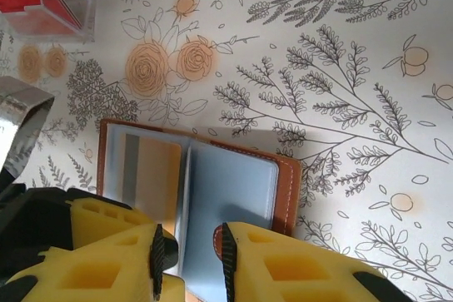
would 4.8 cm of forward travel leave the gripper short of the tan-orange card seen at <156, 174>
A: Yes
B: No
A
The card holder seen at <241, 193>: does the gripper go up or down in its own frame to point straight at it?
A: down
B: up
A
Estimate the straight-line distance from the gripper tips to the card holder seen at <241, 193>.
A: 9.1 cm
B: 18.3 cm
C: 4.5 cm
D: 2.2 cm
A
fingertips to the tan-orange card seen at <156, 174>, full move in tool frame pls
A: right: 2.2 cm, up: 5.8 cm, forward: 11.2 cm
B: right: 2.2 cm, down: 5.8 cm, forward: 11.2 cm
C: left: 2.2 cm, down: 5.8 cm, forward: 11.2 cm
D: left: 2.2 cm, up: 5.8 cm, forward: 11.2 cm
C
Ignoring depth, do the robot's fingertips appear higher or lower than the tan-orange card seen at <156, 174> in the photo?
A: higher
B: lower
B
